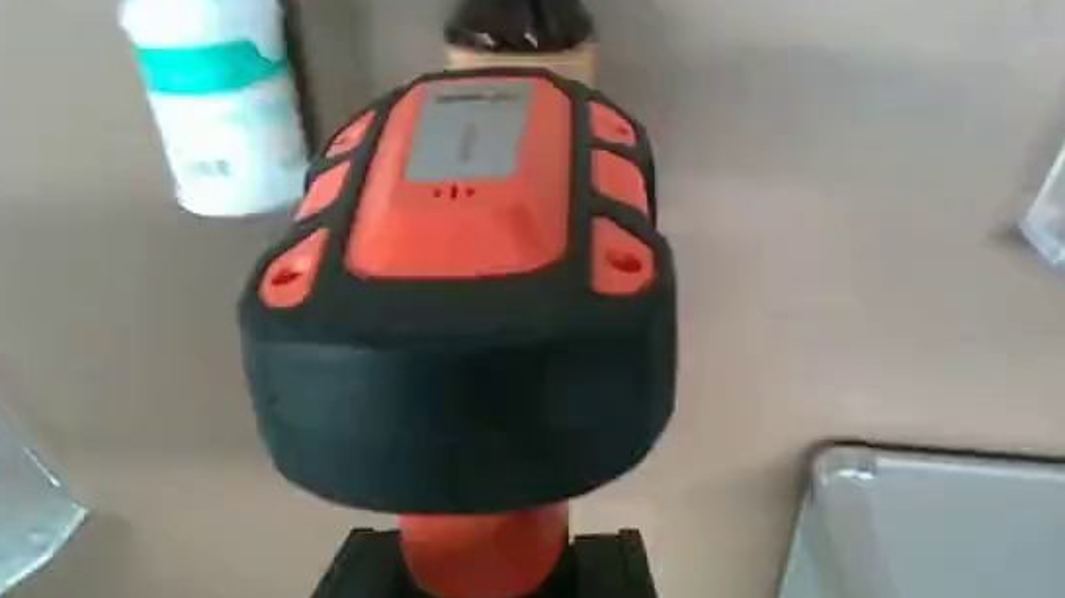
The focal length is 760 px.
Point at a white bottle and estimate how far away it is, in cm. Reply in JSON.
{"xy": [200, 20], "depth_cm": 21.0}
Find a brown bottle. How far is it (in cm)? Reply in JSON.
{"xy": [522, 14], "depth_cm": 20.4}
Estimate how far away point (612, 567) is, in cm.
12.7
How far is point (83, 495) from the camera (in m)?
0.39
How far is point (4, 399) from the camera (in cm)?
36.2
